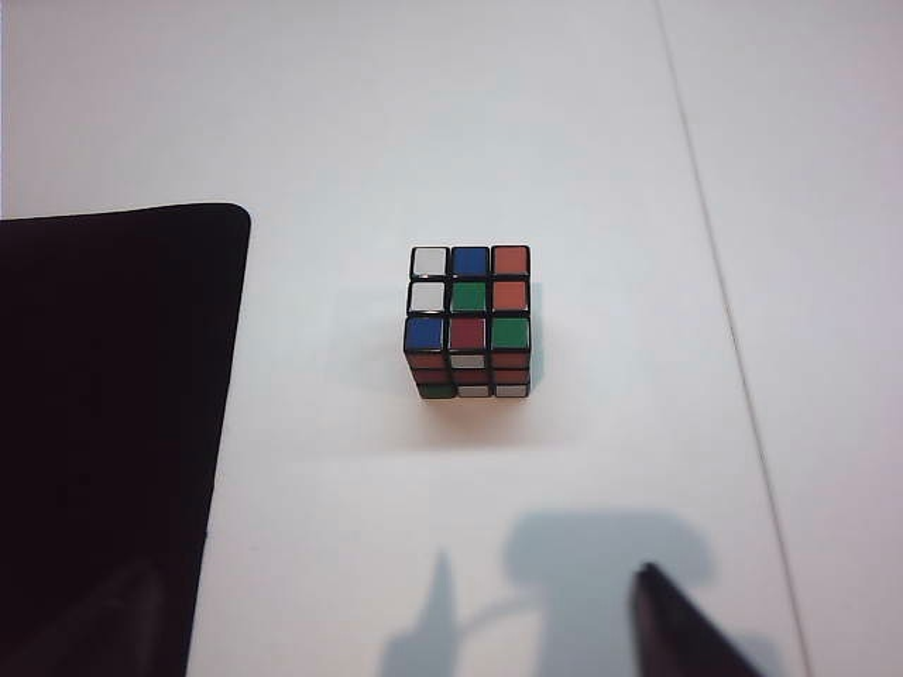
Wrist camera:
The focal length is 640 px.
Determine whether the cube at (x=469, y=346) is within 32 centimetres of the end-effector fingertips. Yes or no? Yes
